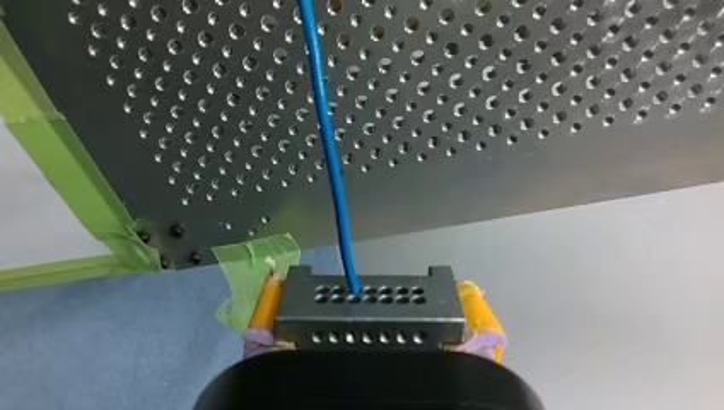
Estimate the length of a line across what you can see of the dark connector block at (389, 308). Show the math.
Physical size: about 4.0 cm
Endpoints: (277, 310), (461, 307)
Size in the image = sqrt((461 - 277)^2 + (310 - 307)^2) = 184 px
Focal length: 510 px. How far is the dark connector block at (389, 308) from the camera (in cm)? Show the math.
Depth = focal length * physical size / size in the image = 510 * 4.0 / 184 = 11.1 cm
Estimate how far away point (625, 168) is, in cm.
35.4
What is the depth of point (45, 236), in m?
0.426
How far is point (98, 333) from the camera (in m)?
0.572
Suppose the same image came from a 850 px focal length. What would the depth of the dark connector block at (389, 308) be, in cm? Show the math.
Depth = focal length * physical size / size in the image = 850 * 4.0 / 184 = 18.5 cm
